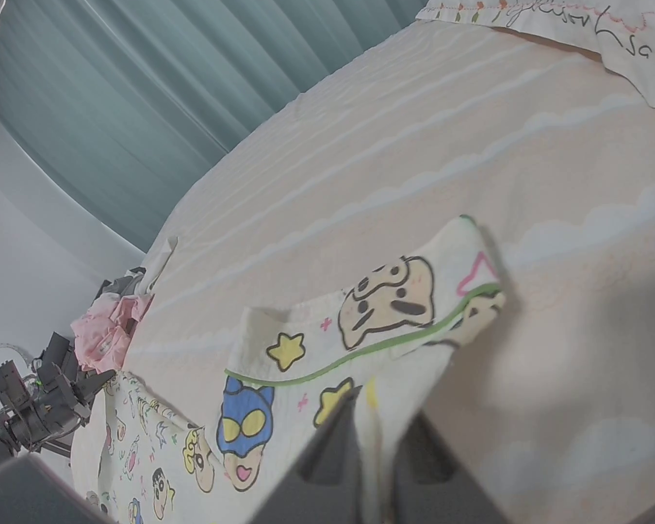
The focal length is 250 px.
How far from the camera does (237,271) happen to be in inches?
9.77

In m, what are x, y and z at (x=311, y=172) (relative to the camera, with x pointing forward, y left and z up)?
(0.273, 0.020, 0.099)

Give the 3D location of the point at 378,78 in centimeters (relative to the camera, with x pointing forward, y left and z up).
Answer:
(36.1, -7.6, 31.1)

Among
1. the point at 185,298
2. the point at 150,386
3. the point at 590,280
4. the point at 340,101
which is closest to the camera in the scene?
the point at 590,280

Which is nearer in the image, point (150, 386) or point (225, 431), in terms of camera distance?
point (225, 431)

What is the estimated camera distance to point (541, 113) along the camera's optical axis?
107 millimetres

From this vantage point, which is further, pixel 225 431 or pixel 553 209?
pixel 225 431

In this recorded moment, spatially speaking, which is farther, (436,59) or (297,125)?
(297,125)

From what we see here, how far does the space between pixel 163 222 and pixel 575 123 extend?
8.067 ft

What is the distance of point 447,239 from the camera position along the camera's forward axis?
9.1cm

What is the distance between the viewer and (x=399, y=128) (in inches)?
8.09

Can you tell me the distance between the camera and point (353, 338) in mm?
101

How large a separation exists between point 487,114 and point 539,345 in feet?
0.527

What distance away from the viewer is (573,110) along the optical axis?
0.299 ft

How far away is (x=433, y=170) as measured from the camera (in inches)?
5.71

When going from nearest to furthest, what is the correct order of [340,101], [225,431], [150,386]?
[225,431]
[150,386]
[340,101]

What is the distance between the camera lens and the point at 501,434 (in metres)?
0.057

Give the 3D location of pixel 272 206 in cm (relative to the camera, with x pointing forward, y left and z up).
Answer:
(28.7, 6.4, 6.3)

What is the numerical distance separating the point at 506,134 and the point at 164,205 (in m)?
2.248

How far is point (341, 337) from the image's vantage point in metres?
0.106

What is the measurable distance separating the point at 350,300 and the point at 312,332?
0.025 meters

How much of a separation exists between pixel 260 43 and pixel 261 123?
16.48 inches

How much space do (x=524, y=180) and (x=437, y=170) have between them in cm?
5.6
